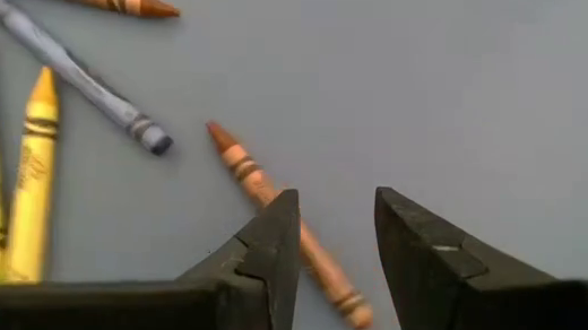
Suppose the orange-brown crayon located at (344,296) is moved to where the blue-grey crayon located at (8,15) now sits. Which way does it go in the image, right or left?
Left.

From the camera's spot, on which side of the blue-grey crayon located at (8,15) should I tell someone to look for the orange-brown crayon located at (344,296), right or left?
Right.

